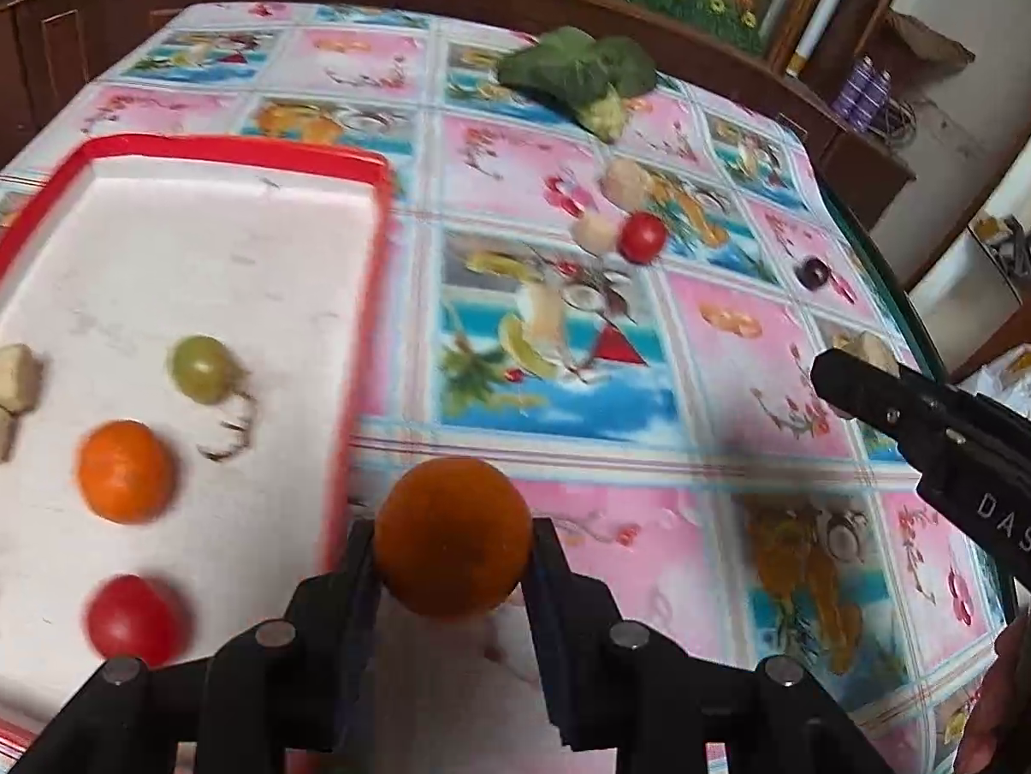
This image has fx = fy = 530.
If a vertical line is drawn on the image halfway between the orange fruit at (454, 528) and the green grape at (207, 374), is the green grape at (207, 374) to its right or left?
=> left
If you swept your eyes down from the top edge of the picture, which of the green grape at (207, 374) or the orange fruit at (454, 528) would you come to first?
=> the green grape
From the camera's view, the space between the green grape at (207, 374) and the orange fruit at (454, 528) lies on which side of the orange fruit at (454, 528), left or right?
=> left
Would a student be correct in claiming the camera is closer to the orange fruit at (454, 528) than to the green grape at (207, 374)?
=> yes
